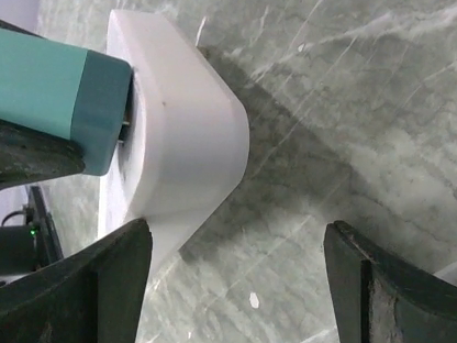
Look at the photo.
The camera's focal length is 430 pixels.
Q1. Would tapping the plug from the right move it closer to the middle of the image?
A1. no

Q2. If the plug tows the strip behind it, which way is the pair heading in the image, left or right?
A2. left

